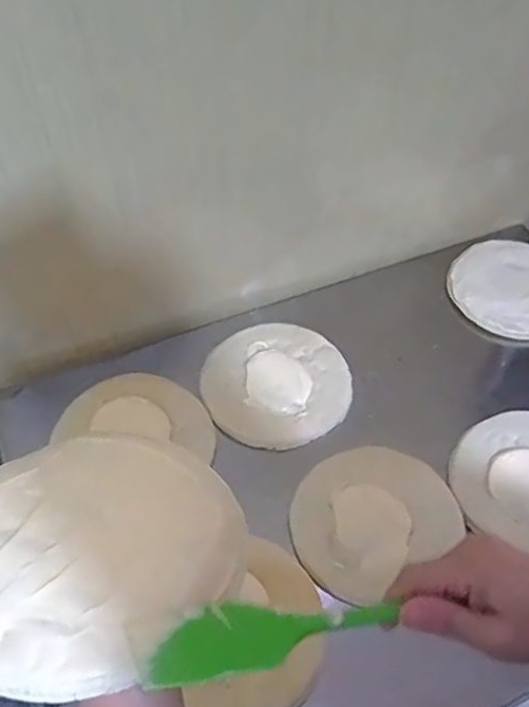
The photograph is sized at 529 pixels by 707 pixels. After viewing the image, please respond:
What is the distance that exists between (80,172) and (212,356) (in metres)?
0.297

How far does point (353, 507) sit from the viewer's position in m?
0.721

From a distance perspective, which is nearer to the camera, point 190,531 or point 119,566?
point 119,566

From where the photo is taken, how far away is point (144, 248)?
782mm

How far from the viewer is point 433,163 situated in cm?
93.4

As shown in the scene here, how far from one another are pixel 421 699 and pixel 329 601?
15.1 centimetres

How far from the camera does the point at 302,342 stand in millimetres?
888

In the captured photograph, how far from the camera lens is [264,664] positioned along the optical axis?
30.3 centimetres

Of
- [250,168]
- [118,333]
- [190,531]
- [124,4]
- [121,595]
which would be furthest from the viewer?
[118,333]

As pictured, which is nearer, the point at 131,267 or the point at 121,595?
the point at 121,595

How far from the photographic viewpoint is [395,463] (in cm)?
75.5

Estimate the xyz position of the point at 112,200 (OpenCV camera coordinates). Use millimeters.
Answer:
(-172, -172, 718)

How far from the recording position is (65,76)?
603mm

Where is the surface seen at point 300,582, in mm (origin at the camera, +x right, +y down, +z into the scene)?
(40, 253, 670)

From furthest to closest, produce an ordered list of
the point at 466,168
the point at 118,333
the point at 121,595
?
the point at 466,168 → the point at 118,333 → the point at 121,595

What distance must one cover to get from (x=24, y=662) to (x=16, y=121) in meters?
0.500

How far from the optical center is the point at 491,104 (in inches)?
35.18

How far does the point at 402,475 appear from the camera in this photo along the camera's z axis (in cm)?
74.2

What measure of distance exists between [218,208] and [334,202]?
20.4 centimetres

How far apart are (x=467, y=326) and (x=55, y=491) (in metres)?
0.706

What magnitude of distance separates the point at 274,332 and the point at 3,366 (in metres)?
0.367

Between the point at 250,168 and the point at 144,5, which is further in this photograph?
the point at 250,168

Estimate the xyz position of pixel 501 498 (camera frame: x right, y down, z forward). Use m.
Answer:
(0.282, 0.173, 0.724)
